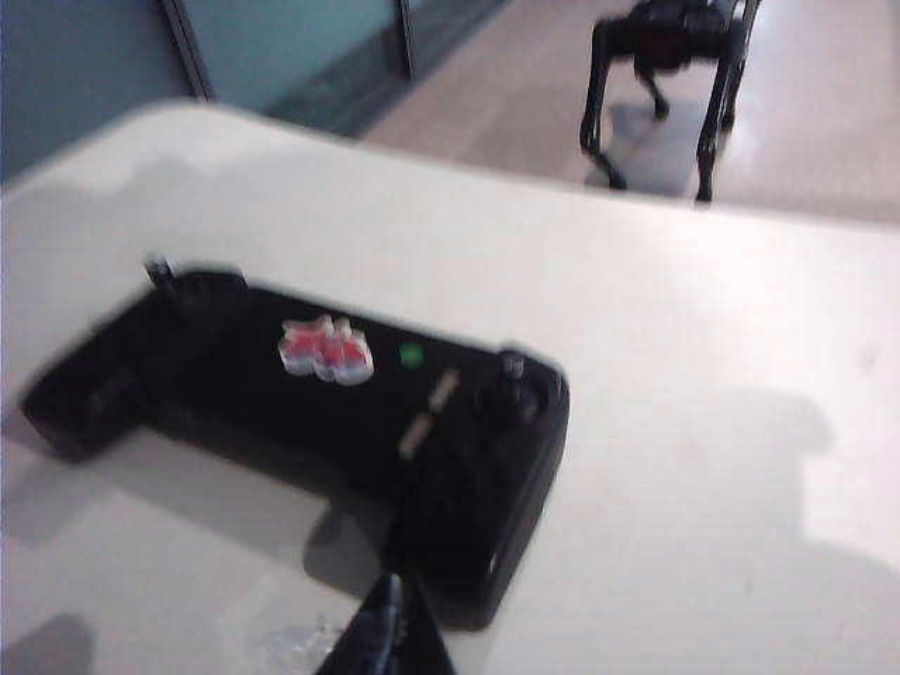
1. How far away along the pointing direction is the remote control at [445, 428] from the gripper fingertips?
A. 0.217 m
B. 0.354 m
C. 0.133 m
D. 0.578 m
C
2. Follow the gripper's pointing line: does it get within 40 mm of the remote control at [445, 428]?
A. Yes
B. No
B
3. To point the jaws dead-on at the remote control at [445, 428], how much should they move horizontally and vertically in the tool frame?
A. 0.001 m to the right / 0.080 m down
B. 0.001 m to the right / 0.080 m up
A
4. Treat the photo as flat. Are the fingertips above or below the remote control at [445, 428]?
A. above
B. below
B
